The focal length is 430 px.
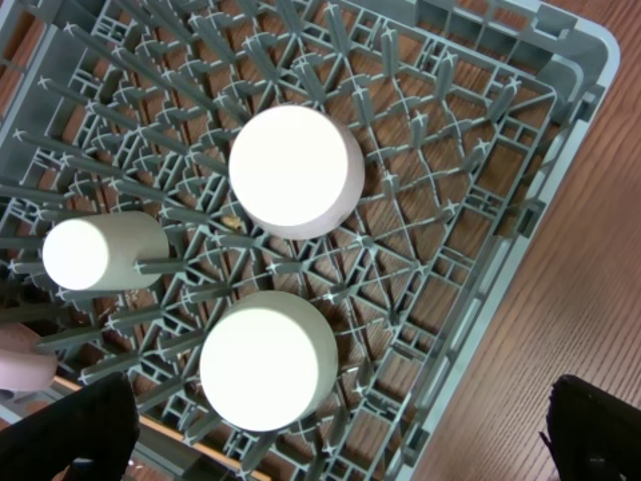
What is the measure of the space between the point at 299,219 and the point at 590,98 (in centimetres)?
24.0

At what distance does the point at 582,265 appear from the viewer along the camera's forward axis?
1.295 feet

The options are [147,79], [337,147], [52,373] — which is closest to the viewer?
[337,147]

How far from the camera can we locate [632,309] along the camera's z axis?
0.386m

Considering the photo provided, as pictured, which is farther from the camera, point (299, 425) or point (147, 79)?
point (147, 79)

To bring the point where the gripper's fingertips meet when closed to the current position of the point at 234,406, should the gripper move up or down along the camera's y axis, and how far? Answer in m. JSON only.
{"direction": "down", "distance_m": 0.098}

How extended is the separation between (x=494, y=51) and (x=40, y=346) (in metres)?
0.485

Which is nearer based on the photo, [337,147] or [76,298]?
[337,147]

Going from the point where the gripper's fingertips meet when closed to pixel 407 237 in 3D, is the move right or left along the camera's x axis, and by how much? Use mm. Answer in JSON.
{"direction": "right", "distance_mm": 80}

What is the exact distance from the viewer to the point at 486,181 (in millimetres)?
407

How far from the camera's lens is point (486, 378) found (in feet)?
1.341

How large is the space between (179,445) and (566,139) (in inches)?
16.93

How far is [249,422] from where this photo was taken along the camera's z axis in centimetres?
34.7

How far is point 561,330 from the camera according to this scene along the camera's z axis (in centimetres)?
39.7

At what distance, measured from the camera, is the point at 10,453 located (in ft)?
0.207

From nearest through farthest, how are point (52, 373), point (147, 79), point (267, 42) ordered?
1. point (52, 373)
2. point (267, 42)
3. point (147, 79)

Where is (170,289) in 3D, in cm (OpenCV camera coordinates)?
(-15.3, 5.0, 44.9)

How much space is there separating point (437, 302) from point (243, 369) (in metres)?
0.188

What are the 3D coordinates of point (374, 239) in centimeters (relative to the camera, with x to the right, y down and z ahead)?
(5.2, -0.1, 41.4)

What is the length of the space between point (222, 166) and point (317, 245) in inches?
4.87

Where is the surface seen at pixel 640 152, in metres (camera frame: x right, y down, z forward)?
(0.299, -0.082, 0.387)

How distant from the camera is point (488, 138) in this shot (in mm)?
405

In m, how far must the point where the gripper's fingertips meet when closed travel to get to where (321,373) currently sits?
0.262

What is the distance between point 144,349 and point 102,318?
2.39 inches

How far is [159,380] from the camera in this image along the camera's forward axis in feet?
1.465

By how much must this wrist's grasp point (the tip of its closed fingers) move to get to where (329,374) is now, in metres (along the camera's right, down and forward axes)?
(0.003, 0.078, 0.268)

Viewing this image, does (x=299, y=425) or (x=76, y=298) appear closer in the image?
(x=299, y=425)
